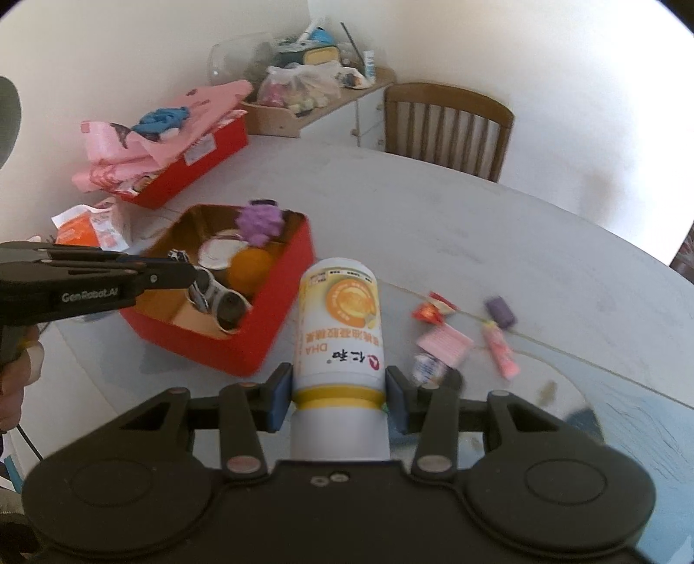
Can you tell how far the red snack packet located at (x=432, y=308) is from the camera? In centimetres, please. Round it. Answer in JSON. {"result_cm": 31}
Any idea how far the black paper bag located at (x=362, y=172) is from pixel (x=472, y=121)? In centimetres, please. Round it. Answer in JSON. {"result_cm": null}
Does pixel (x=279, y=272) lie beyond 61 centimetres of the camera? Answer in JSON. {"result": false}
Which one is more in the foreground, the wooden chair or pixel (x=577, y=414)? Answer in JSON. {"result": "pixel (x=577, y=414)"}
